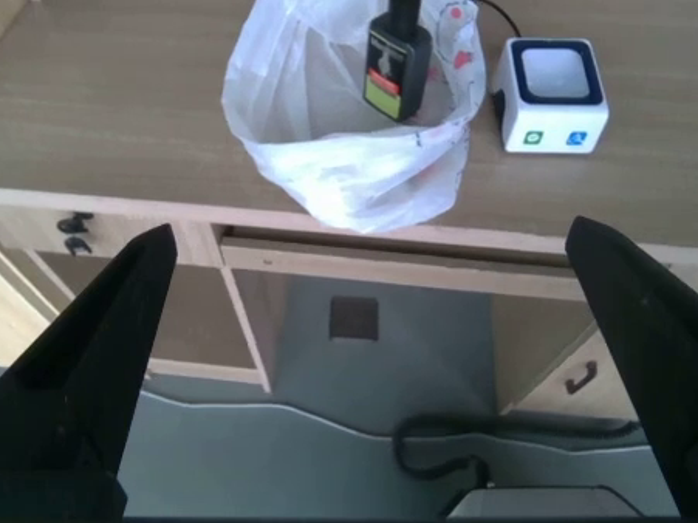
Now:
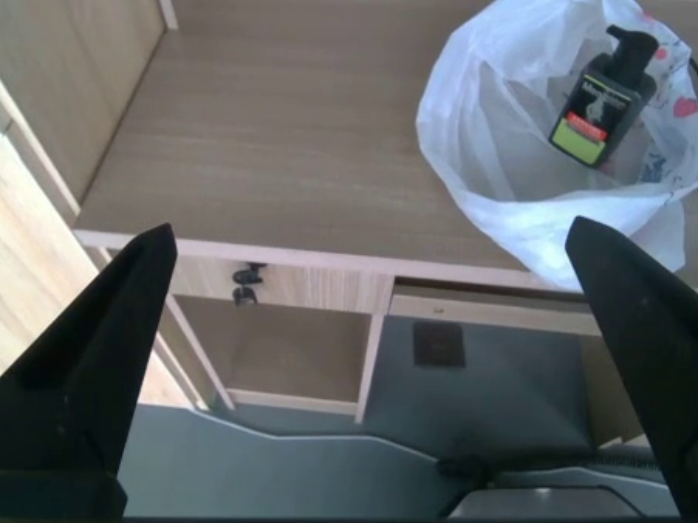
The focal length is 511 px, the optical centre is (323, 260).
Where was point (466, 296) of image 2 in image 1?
[291, 246]
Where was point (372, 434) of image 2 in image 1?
[281, 402]
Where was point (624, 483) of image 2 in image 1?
[522, 447]
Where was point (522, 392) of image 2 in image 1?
[431, 361]
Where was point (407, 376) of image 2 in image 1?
[323, 349]
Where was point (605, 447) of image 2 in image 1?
[506, 413]
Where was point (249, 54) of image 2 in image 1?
[102, 24]
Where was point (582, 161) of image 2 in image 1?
[390, 116]
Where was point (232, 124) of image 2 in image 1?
[70, 86]
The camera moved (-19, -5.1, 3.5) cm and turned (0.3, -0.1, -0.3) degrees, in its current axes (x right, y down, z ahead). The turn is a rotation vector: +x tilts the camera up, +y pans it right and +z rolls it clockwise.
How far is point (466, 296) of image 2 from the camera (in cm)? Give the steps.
Same point in image 1: (291, 246)
Lens distortion: small
Corrected for the turn = (291, 246) rotated by (-0.3, 0.1, 0.3) degrees = (292, 249)
Shift in x = 292 − 466 = -174 px
Pixels from centre = 292 − 323 = -31 px
Depth = (focal length × move right − pixels from centre × move ahead) ÷ shift = (511 × (-19) − (-31) × 3.5) ÷ (-174) = (-9709 − (-108.5)) ÷ (-174) = -9600.5 ÷ (-174) = 55.2 cm
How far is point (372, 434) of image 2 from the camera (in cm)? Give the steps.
Same point in image 1: (281, 402)
Lens distortion: small
Corrected for the turn = (281, 402) rotated by (-0.3, 0.1, 0.3) degrees = (281, 405)
Shift in x = 281 − 372 = -91 px
Pixels from centre = 281 − 323 = -42 px
Depth = (focal length × move right − pixels from centre × move ahead) ÷ shift = (511 × (-19) − (-42) × 3.5) ÷ (-91) = (-9709 − (-147)) ÷ (-91) = -9562 ÷ (-91) = 105.1 cm
